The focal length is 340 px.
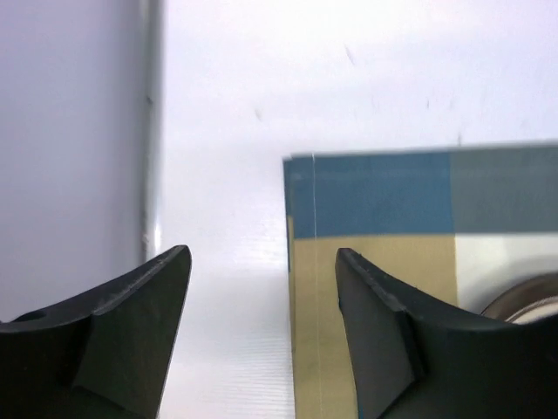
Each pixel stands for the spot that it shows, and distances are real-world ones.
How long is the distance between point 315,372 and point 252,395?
60 millimetres

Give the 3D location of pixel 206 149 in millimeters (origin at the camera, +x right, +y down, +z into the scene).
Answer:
(-68, -64, 336)

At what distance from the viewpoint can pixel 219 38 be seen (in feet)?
1.152

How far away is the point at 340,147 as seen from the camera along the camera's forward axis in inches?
12.65

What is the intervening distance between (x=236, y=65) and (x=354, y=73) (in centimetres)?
11.8

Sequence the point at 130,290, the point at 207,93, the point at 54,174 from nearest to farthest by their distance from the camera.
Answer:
the point at 130,290 → the point at 54,174 → the point at 207,93

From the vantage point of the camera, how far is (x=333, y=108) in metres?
0.328

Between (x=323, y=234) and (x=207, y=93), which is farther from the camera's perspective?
(x=207, y=93)

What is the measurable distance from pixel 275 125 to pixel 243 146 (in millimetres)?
37

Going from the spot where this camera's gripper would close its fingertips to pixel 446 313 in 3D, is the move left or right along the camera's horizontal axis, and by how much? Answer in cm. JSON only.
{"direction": "right", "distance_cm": 4.4}

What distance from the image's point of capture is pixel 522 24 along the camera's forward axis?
0.321 metres

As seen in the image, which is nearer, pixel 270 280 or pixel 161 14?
pixel 270 280

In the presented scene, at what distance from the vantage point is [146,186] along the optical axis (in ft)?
1.150

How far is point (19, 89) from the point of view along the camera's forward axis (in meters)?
0.295

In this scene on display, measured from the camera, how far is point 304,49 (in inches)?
13.37

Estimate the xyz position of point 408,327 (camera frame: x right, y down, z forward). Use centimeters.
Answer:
(3.0, 2.5, 7.5)

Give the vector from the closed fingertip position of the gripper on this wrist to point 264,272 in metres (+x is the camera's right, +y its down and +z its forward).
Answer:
(-0.004, 0.036, 0.164)

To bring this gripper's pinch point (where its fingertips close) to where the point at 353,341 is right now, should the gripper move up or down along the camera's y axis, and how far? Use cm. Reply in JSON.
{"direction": "down", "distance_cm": 3.1}

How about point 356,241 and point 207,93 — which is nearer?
point 356,241

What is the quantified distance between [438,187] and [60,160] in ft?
1.100

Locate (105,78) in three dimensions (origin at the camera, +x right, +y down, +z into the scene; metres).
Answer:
(-0.168, -0.134, 0.334)

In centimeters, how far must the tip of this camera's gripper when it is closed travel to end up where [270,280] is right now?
16.8

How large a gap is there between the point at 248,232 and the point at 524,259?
243 mm

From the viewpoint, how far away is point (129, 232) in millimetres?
348

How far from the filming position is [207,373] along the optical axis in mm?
308

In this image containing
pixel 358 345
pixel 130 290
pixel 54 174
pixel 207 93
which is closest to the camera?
pixel 130 290

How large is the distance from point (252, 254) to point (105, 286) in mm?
222
